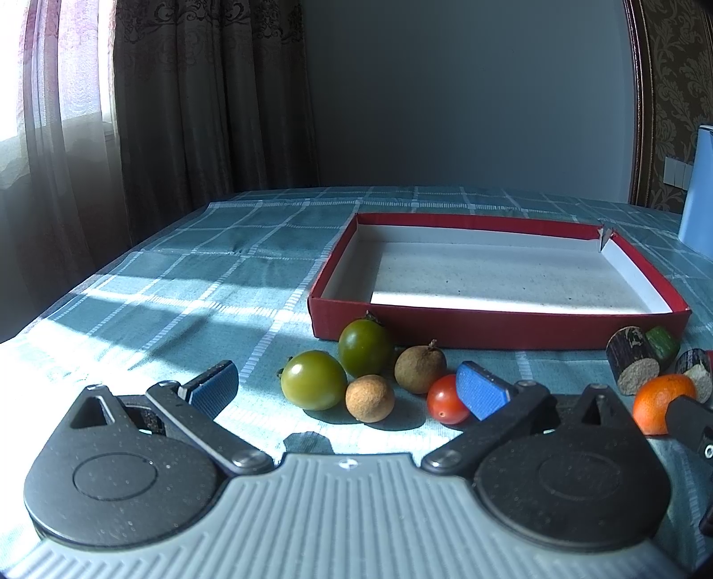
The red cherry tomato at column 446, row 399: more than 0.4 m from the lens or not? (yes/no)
No.

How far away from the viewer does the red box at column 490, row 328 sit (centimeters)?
19.5

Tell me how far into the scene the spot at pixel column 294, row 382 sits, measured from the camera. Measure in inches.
6.5

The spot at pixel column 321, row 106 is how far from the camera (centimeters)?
122.1

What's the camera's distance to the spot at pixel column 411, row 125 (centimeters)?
112.1

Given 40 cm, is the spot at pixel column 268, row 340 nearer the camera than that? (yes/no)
Yes.

